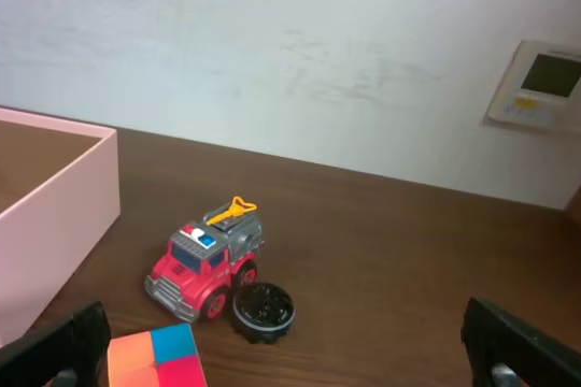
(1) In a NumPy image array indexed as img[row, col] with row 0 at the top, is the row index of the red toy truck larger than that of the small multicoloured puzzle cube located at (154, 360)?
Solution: no
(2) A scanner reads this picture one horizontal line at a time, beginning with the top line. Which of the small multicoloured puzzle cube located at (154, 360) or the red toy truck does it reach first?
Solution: the red toy truck
